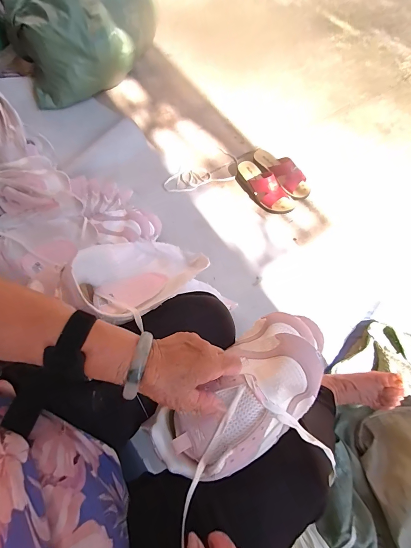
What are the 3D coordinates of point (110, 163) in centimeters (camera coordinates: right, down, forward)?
(-31.3, -36.1, 99.8)

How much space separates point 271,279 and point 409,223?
1.513 ft

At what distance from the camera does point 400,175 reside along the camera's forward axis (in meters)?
0.999

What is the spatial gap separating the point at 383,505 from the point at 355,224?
27.59 inches

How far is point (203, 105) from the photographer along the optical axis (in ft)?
3.581

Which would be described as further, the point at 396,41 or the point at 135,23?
the point at 396,41

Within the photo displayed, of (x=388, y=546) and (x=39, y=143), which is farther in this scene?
(x=39, y=143)

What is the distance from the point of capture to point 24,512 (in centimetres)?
21.2

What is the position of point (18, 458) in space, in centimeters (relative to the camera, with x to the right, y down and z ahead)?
(-14.8, 14.6, 24.0)

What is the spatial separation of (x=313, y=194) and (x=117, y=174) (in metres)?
0.625

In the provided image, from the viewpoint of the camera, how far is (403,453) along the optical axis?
24.45 inches

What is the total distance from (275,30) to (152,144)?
77.9 cm

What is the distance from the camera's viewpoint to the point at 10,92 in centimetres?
109.5

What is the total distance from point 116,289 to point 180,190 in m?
0.595

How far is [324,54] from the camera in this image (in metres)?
1.386

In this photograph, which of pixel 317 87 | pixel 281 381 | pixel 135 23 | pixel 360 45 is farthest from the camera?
pixel 360 45

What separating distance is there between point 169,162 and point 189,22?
739mm

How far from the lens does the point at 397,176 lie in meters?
0.992

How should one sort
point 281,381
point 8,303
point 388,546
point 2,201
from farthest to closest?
1. point 2,201
2. point 388,546
3. point 281,381
4. point 8,303

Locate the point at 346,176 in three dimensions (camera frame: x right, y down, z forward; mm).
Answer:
(455, -316, 1006)

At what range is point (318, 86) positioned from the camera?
1.176m

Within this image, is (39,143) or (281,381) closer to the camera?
(281,381)

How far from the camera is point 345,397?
25.56 inches
